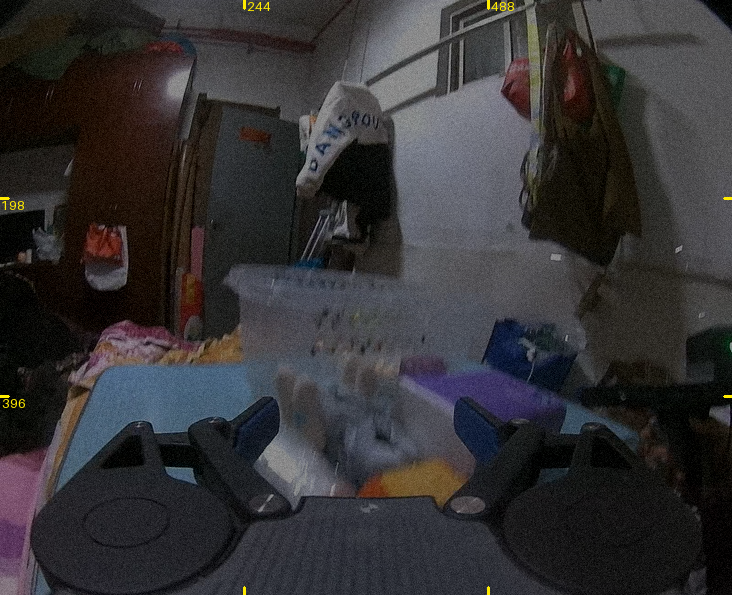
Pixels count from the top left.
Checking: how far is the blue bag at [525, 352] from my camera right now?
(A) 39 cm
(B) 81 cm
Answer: B
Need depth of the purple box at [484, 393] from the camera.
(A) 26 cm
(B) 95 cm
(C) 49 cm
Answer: A
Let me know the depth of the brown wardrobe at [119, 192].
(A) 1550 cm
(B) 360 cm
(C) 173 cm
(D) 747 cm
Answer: C
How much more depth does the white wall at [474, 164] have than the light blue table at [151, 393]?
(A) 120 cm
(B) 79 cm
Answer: B
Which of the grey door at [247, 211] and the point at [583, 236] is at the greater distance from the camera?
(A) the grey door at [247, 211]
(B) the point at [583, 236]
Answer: A
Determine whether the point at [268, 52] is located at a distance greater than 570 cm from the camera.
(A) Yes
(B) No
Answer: B
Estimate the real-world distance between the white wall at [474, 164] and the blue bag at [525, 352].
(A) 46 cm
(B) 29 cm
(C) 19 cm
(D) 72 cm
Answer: D
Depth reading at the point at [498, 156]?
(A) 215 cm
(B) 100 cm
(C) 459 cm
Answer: B
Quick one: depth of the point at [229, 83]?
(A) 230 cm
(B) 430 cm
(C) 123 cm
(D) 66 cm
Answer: A
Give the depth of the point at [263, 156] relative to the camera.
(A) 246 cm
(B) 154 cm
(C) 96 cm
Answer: A
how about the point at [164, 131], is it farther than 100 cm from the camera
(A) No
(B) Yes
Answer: B
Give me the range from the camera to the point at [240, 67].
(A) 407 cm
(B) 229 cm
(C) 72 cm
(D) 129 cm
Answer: B
